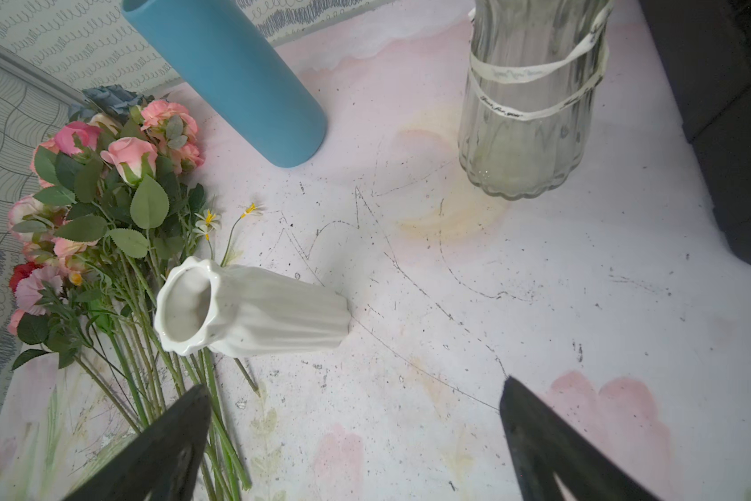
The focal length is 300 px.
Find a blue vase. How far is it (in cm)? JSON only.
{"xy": [179, 7], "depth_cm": 23.0}
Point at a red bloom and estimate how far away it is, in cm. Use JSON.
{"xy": [24, 269], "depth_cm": 51.3}
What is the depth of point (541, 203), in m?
0.278
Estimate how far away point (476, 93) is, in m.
0.200
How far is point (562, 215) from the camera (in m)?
0.268
